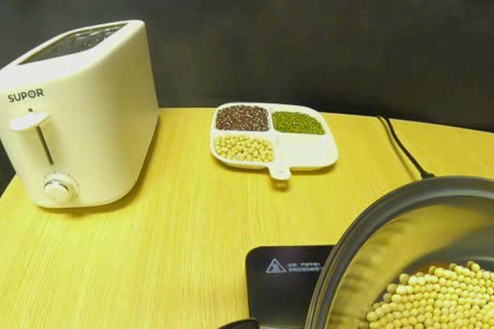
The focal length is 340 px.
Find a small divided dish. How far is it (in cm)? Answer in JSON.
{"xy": [302, 149], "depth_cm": 40.5}
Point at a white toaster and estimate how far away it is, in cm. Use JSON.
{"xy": [70, 98], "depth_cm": 22.6}
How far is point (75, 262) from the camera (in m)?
0.266
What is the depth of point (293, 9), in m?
0.379
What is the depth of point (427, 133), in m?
0.505
